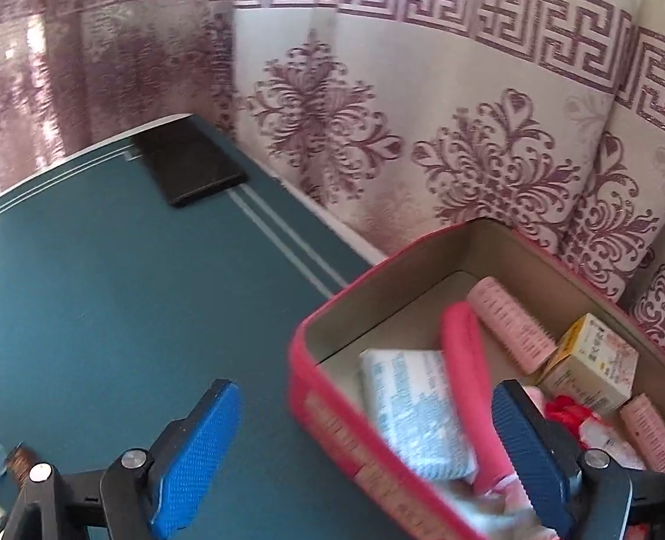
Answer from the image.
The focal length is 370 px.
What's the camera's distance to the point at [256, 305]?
23.6 centimetres
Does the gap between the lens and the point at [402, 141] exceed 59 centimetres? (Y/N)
N
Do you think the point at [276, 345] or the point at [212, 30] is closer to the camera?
the point at [276, 345]
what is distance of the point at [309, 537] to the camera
14.0 centimetres
